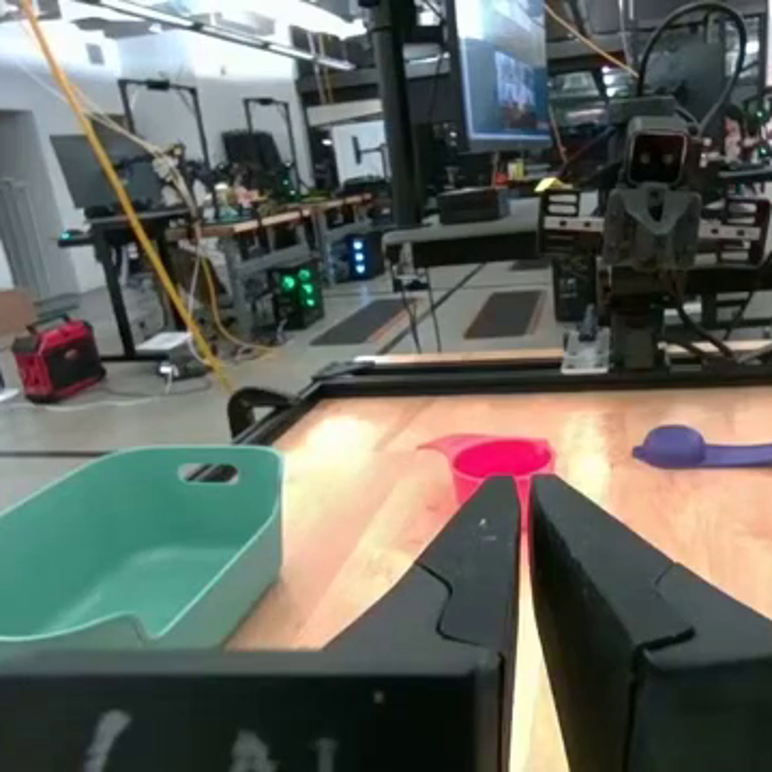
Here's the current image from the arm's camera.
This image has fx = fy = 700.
the red measuring cup near (487, 457) offset from fingertips along pointing direction: 36.9 centimeters.
